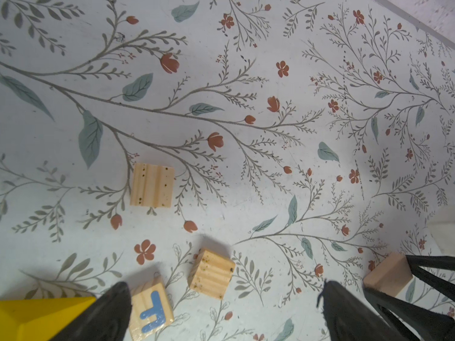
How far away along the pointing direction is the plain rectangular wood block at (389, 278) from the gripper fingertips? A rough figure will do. Approximately 0.09 metres.
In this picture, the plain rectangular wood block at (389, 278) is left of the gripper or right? Right!
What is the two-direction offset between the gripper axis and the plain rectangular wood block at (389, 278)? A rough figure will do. 0.18 metres right and 0.11 metres down.
